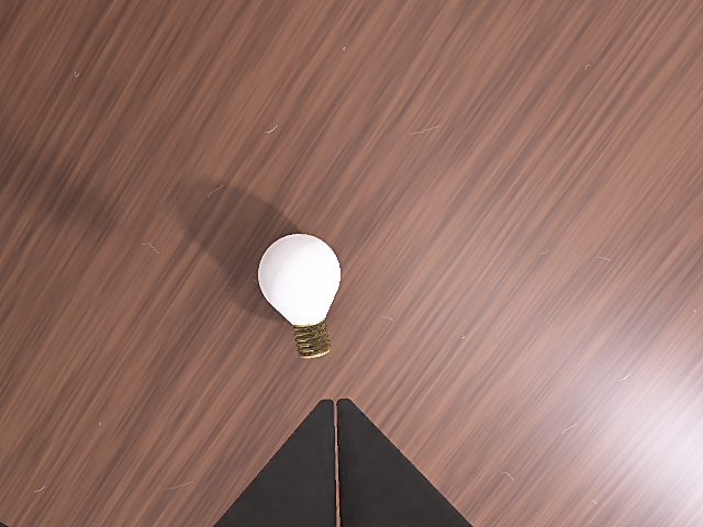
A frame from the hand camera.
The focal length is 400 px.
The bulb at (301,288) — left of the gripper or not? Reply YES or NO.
YES
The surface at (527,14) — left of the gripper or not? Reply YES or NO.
NO
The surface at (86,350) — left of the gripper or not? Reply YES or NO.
YES
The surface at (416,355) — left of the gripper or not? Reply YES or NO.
NO
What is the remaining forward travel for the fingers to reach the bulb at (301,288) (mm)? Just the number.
26
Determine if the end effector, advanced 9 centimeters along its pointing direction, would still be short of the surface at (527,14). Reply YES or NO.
NO
